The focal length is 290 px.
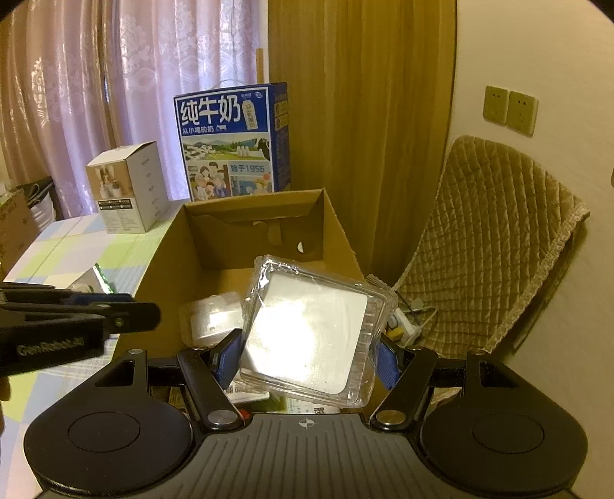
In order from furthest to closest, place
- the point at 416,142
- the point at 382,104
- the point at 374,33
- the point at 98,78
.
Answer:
the point at 98,78, the point at 416,142, the point at 382,104, the point at 374,33

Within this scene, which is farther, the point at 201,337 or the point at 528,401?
the point at 201,337

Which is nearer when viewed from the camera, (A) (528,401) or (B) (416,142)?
(A) (528,401)

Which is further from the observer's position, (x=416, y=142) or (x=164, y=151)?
(x=164, y=151)

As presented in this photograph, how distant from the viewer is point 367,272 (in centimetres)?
97.2

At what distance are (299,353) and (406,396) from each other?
63 millimetres

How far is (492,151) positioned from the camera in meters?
0.498

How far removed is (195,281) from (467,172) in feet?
2.066

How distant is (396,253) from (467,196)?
382 mm

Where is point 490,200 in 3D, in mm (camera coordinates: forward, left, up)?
(520, -398, 141)

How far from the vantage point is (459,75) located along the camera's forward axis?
574 mm

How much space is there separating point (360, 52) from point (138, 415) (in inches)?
29.61

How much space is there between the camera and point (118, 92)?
3.393ft

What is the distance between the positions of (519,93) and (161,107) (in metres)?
1.523

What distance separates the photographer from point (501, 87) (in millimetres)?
446

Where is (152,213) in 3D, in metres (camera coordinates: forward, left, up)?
(0.591, 0.359, 0.120)

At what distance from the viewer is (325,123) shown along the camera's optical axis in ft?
2.114

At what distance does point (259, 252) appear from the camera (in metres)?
0.449

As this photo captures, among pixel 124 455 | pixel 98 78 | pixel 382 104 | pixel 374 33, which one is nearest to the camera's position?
pixel 124 455

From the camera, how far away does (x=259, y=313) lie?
5.10 inches

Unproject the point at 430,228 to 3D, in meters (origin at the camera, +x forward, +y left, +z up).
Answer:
(0.757, -0.350, 0.106)

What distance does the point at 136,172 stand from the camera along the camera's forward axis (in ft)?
1.659

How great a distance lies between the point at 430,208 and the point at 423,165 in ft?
0.511
